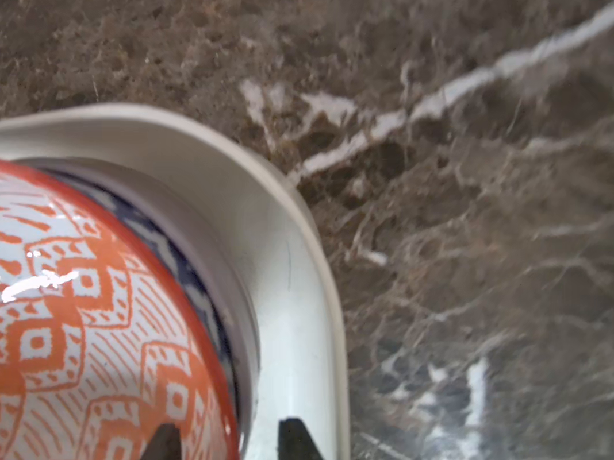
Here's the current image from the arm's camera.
What's the depth to pixel <456, 402>, in centimeters?
Roughly 16.5 centimeters

what is distance between pixel <72, 105> and pixel <394, 458>
[centimeters]
Roughly 19.6 centimeters

What's the z-distance of pixel <26, 2> from the camera, in centimeters?
Roughly 14.6 centimeters

Report the depth value at pixel <394, 458>. [centimeters]
Roughly 17.1 centimeters

Guess how far pixel <398, 236> is from the lens. [centimeters]
Roughly 15.4 centimeters

Depth of pixel <501, 271> from the viewer, in centimeters?
Roughly 15.4 centimeters

